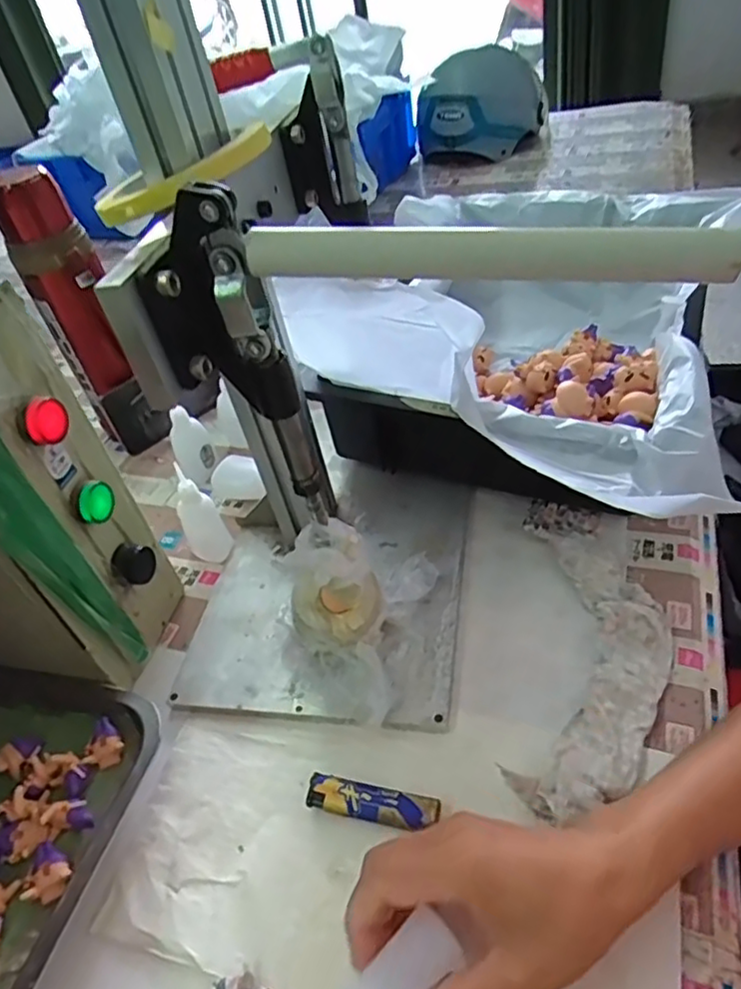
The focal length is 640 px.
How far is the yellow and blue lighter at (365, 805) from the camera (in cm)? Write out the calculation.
Edge pixels: (308, 788), (439, 818)
Physical span ≈ 8.2 cm
Apparent span = √((439 - 308)² + (818 - 788)²) = 134 px
Depth = focal length · physical span / apparent span = 640 · 8.2 / 134 = 39.2 cm
